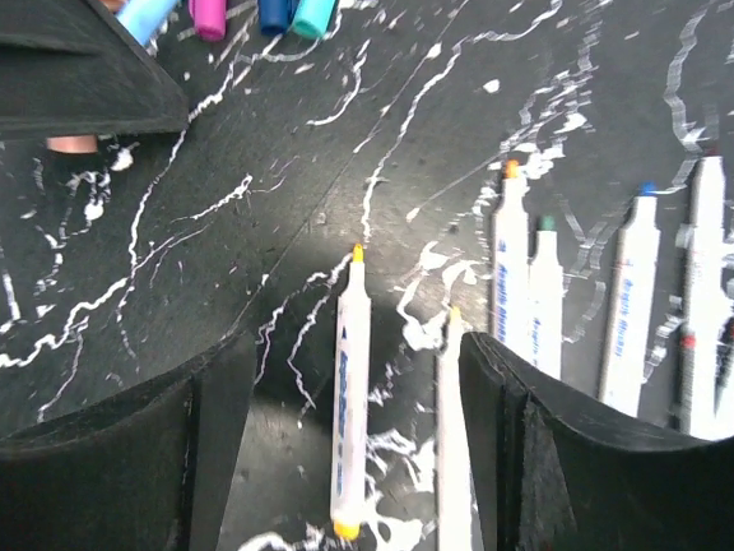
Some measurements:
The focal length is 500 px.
[INFO] 3D distance between the point at (79,148) and the point at (525,140): 16.7cm
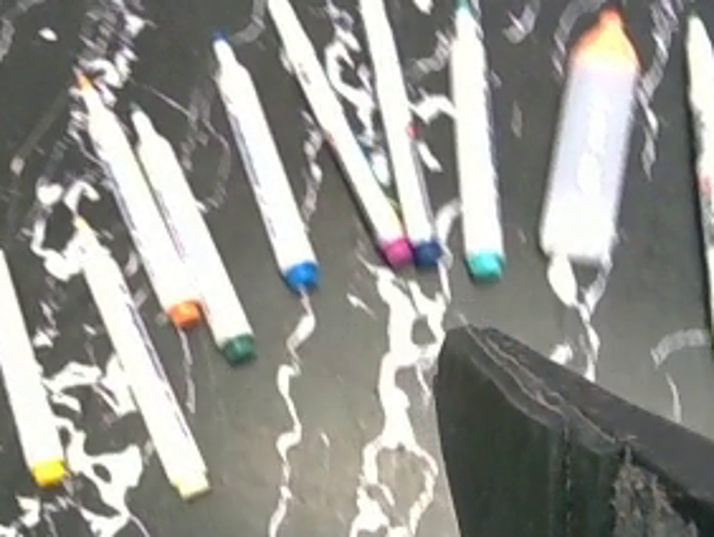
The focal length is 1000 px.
[INFO] 3D distance between the point at (492,82) and the point at (381,388): 12.6cm
